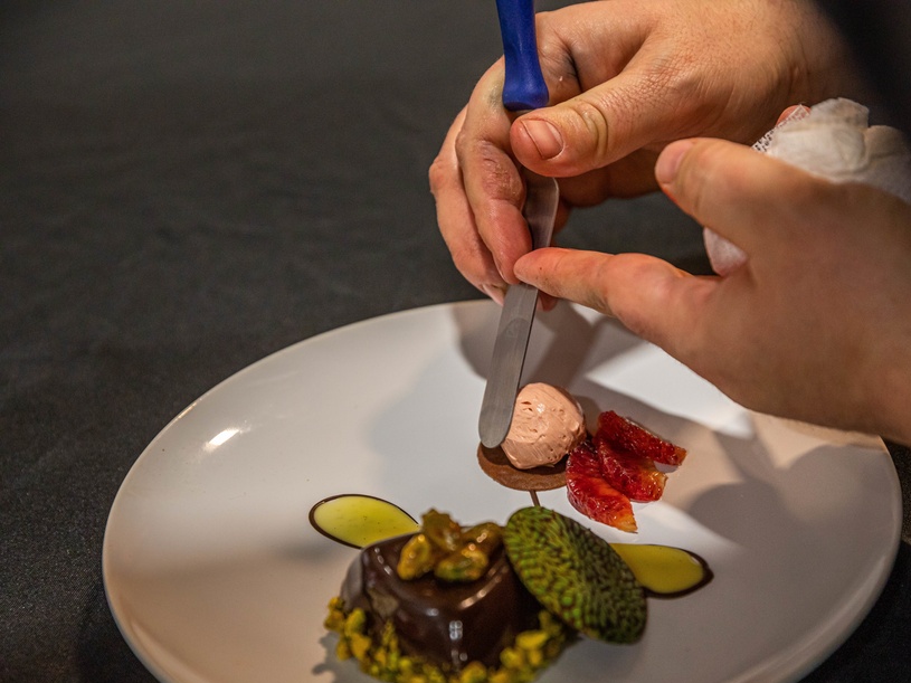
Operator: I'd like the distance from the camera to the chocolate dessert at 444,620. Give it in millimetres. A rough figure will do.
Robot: around 478 mm
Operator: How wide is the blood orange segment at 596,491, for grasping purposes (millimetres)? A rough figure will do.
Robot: around 17 mm
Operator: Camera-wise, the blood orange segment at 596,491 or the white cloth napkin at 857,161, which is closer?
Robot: the white cloth napkin
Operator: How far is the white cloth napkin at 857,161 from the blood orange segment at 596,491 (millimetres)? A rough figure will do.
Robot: around 167 mm
